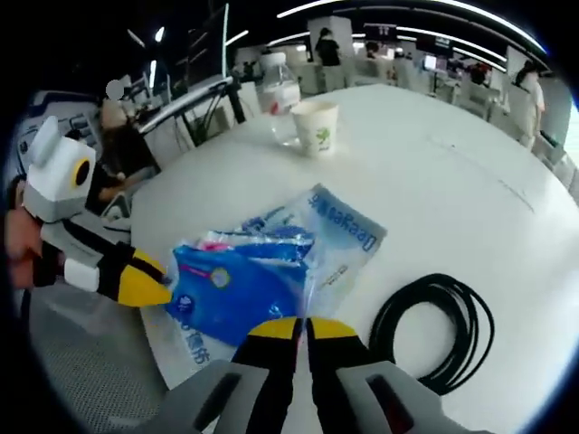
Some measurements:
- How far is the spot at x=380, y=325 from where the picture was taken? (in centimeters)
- I'd estimate 12.5 cm.
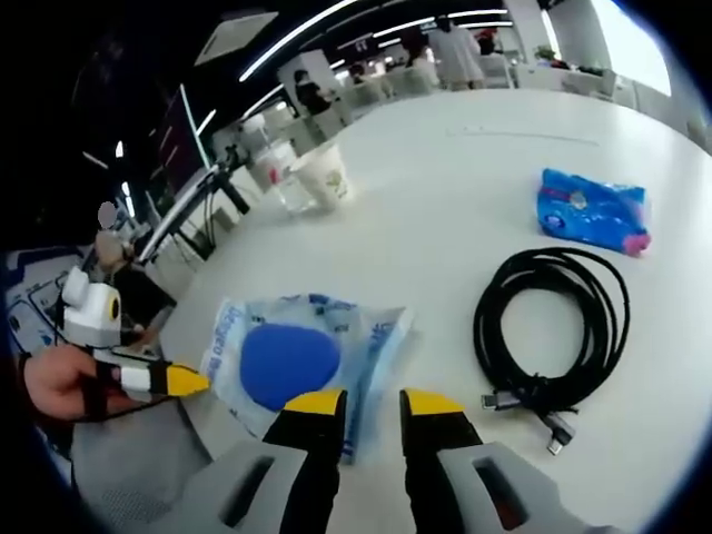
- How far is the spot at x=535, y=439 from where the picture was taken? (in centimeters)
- I'd estimate 8.0 cm.
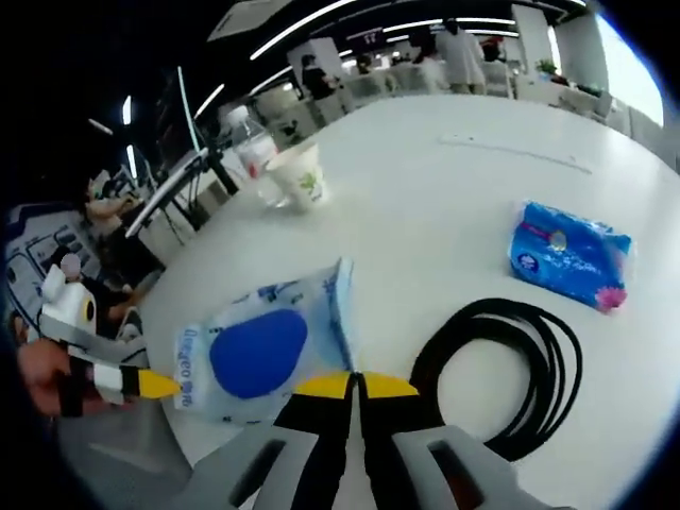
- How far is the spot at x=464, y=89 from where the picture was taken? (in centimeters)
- I'd estimate 174.8 cm.
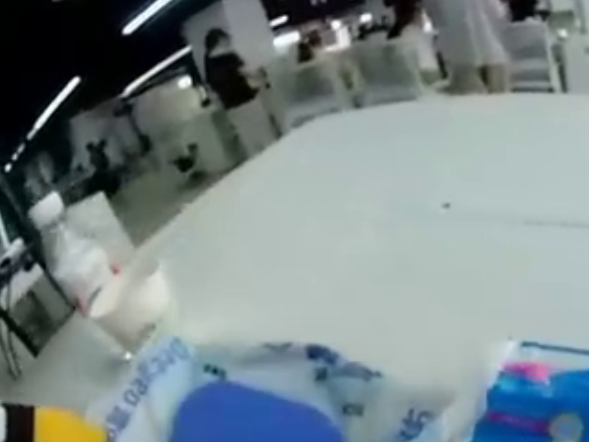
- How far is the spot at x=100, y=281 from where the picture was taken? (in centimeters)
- I'd estimate 32.4 cm.
